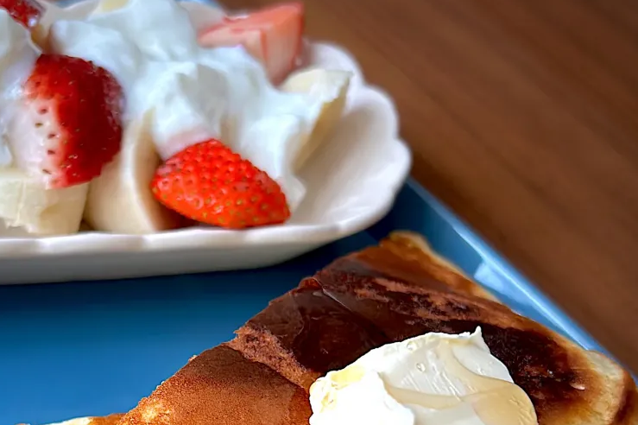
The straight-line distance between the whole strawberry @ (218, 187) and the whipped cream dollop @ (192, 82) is 29 mm.
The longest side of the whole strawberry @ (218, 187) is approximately 33 mm.
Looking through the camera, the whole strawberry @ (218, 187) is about 294 mm away.
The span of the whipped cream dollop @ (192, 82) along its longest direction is 68 mm.
